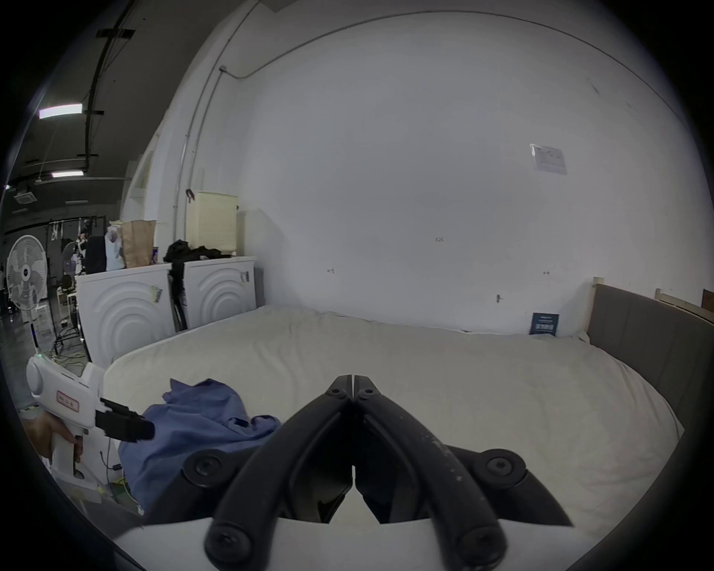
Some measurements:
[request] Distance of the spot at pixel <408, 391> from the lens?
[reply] 520 mm.
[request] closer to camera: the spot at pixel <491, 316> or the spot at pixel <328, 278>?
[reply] The spot at pixel <491, 316>.
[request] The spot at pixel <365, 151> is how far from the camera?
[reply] 1105 mm.
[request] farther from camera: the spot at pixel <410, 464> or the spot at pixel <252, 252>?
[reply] The spot at pixel <252, 252>.
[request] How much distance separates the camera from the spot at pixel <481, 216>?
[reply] 916 mm.
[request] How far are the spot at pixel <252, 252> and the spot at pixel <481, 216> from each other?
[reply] 1642 mm.
